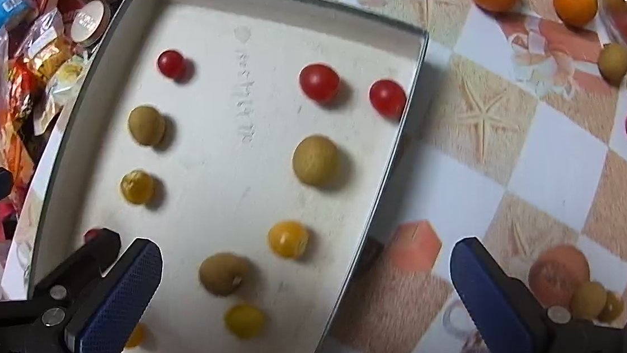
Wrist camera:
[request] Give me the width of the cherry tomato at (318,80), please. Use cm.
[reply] 2.4
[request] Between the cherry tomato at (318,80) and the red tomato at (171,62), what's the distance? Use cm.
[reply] 10.0
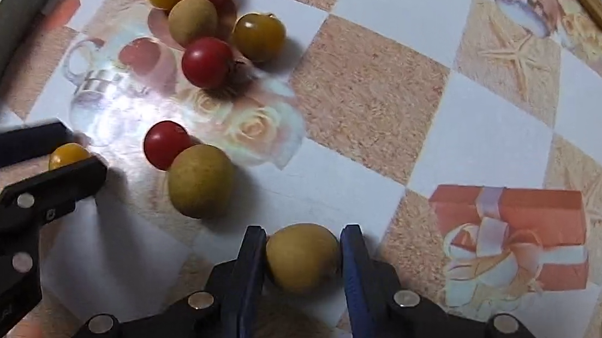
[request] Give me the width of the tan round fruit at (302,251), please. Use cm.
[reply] 2.6
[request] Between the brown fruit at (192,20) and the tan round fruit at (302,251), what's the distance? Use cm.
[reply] 10.6
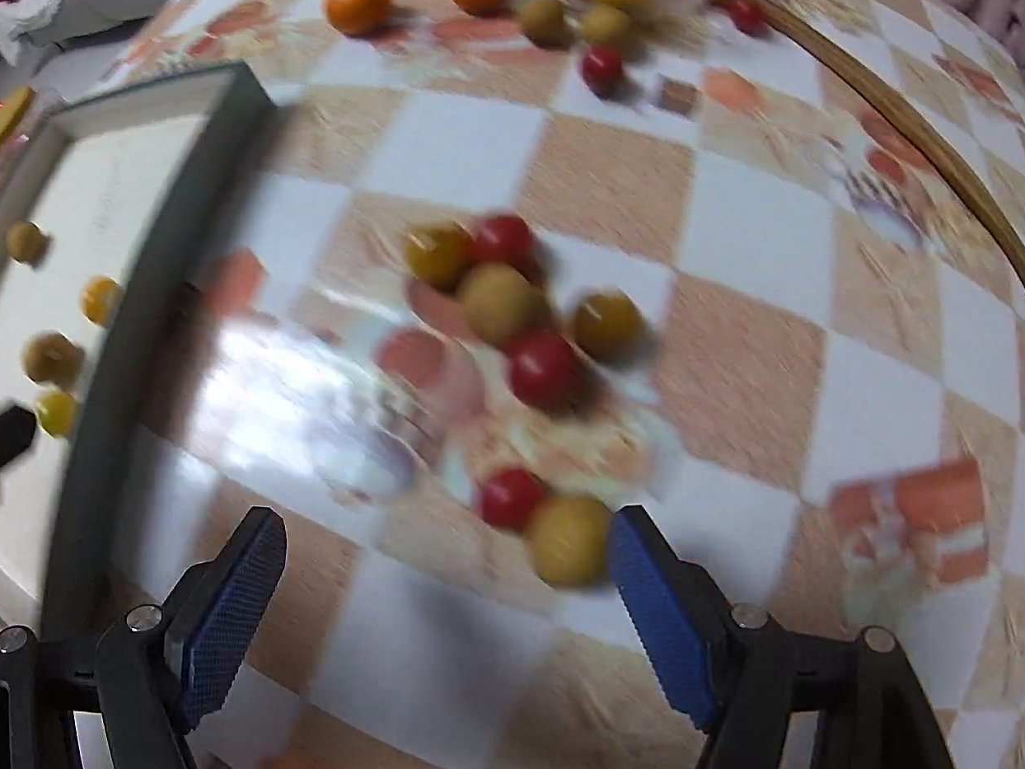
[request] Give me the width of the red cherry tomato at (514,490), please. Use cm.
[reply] 1.6
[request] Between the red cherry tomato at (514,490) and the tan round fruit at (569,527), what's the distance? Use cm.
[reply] 2.0
